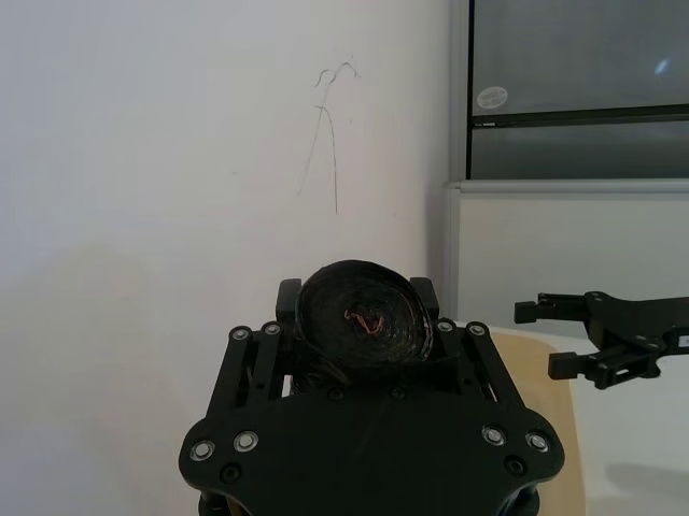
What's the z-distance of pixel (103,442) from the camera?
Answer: 21.5 cm
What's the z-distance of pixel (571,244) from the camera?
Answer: 86.0 cm
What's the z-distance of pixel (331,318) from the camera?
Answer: 14.7 cm
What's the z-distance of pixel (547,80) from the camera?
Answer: 122.0 cm
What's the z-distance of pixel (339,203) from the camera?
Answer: 48.2 cm
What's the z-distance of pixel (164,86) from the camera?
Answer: 24.1 cm
